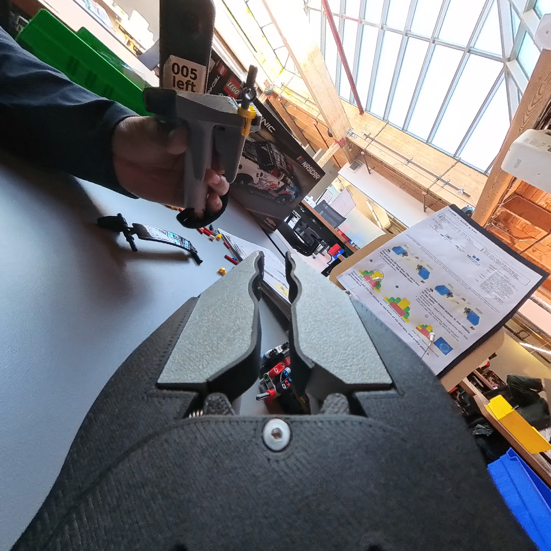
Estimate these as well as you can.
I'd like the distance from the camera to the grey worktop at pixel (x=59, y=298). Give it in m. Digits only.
0.162

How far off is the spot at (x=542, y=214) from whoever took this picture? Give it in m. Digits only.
4.057

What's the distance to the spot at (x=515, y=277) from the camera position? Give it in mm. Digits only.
564

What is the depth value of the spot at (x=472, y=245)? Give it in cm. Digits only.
60.7

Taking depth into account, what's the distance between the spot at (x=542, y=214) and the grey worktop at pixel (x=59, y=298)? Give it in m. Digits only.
6.310

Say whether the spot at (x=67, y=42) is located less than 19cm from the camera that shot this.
No.

